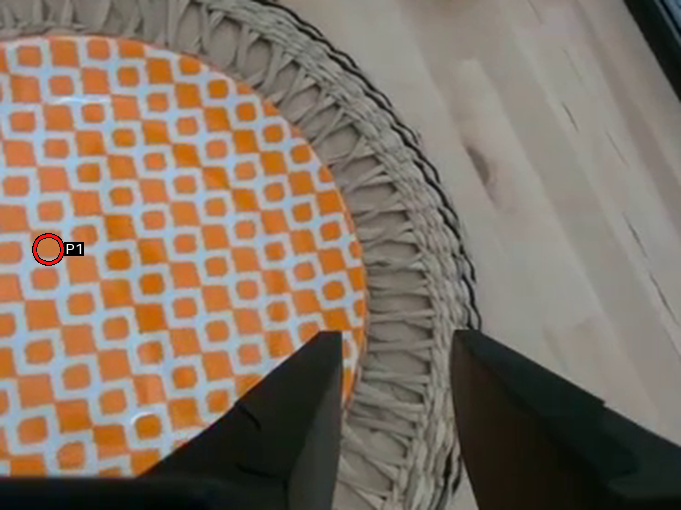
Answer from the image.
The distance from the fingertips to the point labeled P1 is 0.178m.
